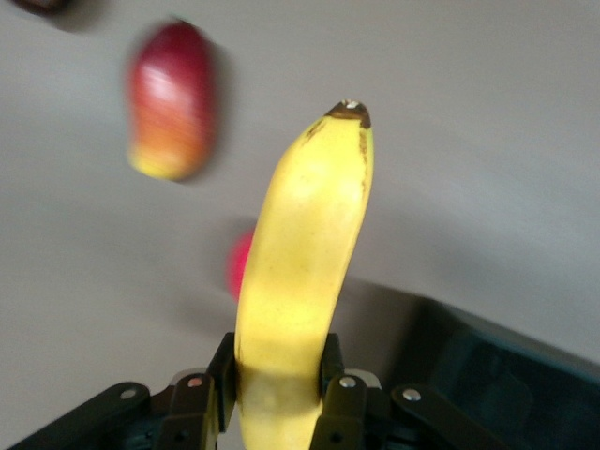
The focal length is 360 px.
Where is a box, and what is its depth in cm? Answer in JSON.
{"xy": [506, 374], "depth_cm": 35.6}
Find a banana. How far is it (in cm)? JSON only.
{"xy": [309, 243], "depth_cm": 11.5}
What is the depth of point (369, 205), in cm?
33.2
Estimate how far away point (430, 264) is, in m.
0.340
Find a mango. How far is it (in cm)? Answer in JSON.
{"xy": [172, 100], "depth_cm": 26.5}
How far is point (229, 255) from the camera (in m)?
0.339
